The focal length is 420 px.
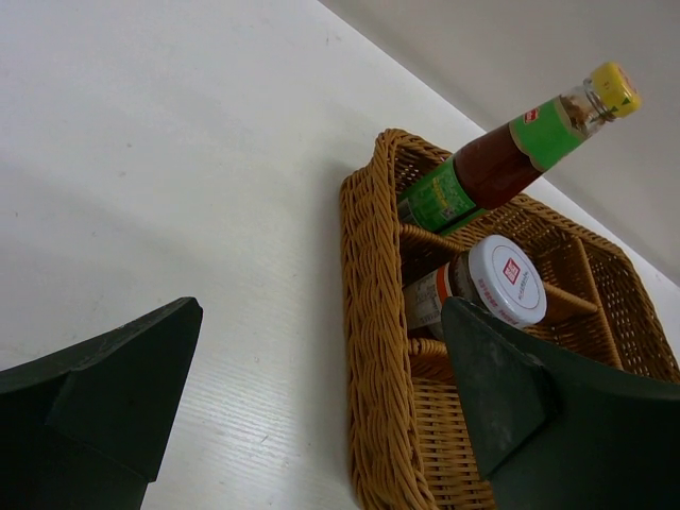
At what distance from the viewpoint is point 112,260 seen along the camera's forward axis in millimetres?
234

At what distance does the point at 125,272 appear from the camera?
23.5cm

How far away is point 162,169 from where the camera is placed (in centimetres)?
27.7

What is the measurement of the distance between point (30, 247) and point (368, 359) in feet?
0.661

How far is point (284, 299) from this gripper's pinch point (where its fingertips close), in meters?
0.138

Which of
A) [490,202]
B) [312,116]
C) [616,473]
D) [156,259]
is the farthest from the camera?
[312,116]

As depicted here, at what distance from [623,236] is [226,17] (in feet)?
2.384

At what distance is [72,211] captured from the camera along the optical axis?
23.4 cm

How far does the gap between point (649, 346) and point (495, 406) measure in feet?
1.560

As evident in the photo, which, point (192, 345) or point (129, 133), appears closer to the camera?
point (192, 345)

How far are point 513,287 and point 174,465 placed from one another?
8.42 inches

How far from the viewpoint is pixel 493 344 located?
4.03 inches

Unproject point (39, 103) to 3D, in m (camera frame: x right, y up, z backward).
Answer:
(-0.180, 0.097, -0.252)

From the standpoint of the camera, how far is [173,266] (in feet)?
0.828

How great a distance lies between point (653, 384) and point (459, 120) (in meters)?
0.542

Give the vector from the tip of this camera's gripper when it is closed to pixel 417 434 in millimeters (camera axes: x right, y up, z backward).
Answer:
(50, -76, -70)

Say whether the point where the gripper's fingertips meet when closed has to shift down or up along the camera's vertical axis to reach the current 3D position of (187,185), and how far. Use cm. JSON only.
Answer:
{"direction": "up", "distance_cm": 6.8}

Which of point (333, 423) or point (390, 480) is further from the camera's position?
point (333, 423)

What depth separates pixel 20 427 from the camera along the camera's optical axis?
6.7cm

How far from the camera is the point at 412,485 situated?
20.6 centimetres

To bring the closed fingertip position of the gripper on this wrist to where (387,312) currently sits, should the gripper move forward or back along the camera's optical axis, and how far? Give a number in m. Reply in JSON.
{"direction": "forward", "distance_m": 0.101}

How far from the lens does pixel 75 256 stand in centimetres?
22.5

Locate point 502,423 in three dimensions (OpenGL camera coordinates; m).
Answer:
(0.041, -0.039, -0.098)

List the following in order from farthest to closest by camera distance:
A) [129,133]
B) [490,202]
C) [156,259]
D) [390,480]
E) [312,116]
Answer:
[312,116]
[490,202]
[129,133]
[156,259]
[390,480]

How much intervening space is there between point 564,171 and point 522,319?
1.677 ft

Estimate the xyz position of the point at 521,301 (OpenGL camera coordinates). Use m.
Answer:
(0.114, -0.024, -0.249)

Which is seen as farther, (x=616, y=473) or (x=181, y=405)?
(x=181, y=405)
